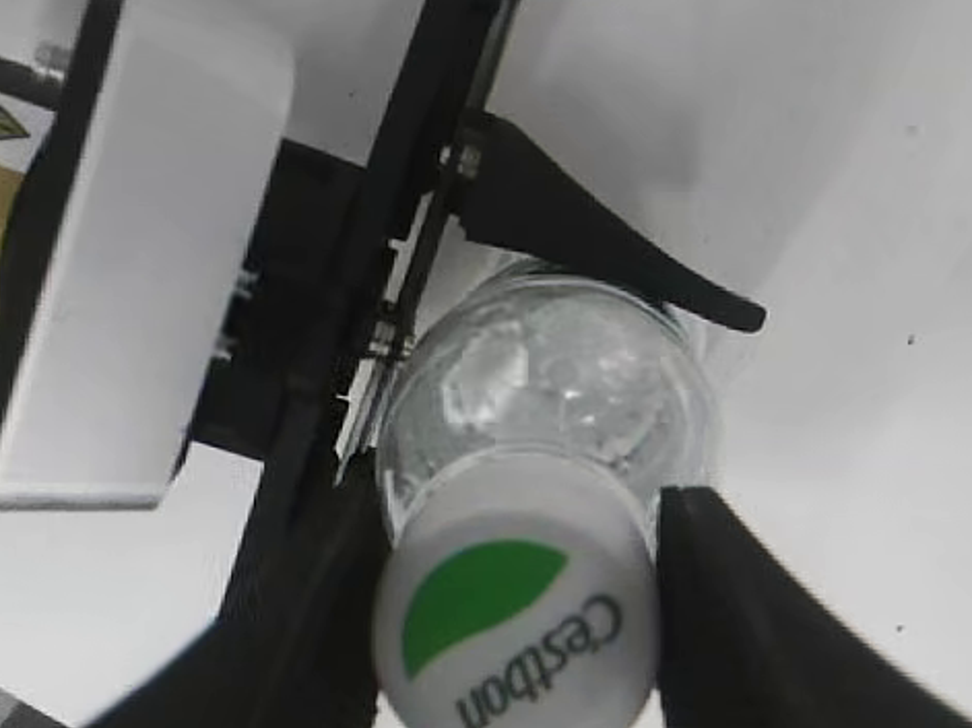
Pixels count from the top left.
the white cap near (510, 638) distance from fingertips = 1.8 centimetres
